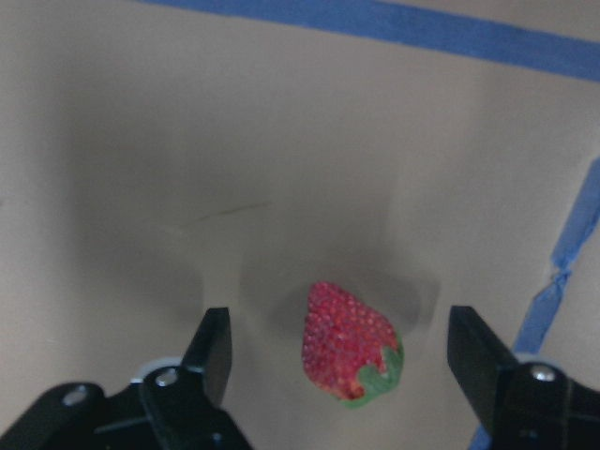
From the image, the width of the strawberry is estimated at 33 millimetres.
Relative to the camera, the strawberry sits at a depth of 128 millimetres.
